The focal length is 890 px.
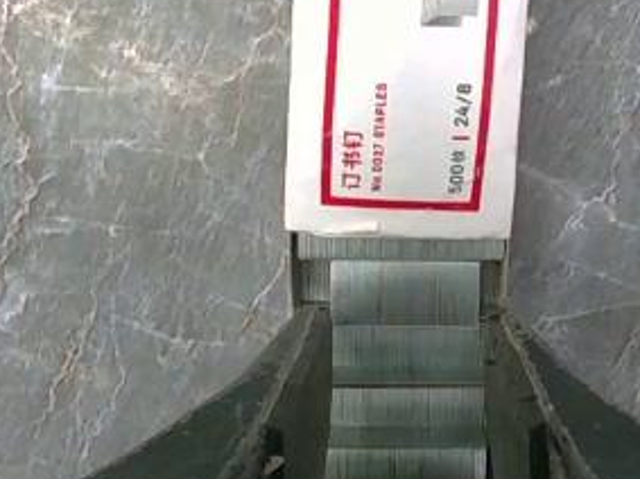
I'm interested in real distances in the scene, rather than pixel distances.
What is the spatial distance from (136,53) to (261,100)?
2.2 cm

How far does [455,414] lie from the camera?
0.157 meters

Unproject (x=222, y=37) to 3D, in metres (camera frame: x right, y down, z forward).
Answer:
(-0.016, -0.035, 0.153)

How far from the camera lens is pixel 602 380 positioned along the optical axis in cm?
16.9

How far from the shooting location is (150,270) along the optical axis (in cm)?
16.6

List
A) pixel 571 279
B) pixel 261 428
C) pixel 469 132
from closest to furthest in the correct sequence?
pixel 261 428
pixel 469 132
pixel 571 279

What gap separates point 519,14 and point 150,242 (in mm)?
77

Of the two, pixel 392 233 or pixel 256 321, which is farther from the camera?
pixel 256 321

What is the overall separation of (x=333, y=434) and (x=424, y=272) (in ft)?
0.113

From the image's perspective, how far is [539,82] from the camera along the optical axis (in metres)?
0.152

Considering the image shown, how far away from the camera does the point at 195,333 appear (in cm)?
17.0

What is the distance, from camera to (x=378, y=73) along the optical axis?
0.446 ft

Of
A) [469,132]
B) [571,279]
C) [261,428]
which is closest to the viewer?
[261,428]

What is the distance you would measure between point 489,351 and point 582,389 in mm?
44

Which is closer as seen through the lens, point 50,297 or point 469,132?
point 469,132

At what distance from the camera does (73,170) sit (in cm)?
16.2

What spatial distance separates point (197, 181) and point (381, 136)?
38mm

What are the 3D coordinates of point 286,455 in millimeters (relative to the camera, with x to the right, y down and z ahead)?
(-4, 27, 111)

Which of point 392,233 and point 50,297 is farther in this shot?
point 50,297

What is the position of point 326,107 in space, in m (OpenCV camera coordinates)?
(0.001, -0.021, 0.139)

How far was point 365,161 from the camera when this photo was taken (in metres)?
0.142

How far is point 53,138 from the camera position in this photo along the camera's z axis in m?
0.160
